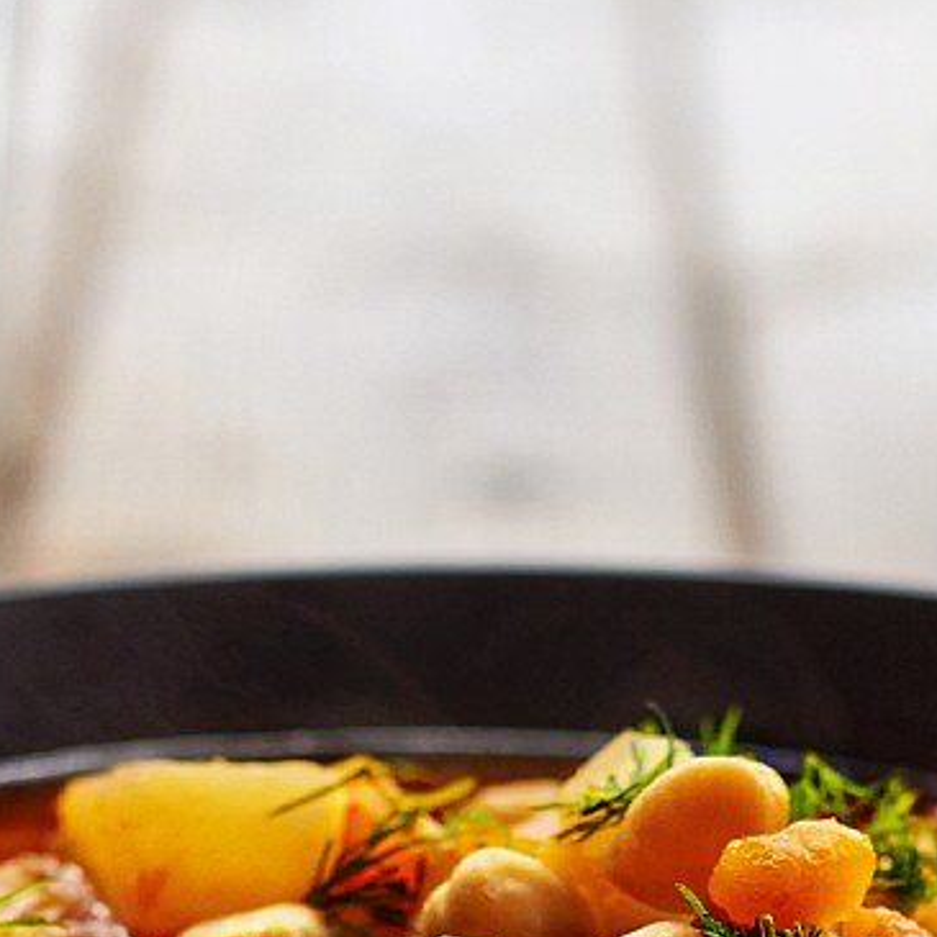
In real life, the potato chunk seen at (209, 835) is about 1 inch long.
